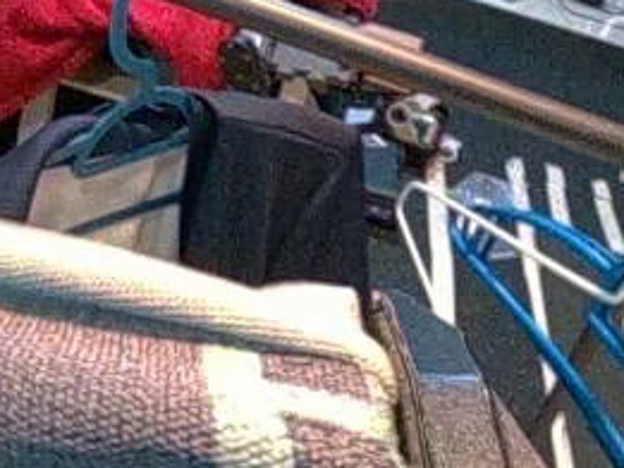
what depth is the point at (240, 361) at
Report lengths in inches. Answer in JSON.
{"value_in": 3.1}

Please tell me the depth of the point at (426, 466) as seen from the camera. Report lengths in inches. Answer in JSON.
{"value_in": 3.0}

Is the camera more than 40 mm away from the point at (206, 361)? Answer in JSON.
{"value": true}

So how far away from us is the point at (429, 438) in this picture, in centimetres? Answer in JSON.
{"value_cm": 7.9}

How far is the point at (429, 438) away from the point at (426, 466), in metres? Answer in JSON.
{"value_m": 0.003}

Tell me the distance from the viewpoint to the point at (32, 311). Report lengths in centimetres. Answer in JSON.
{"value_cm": 7.8}

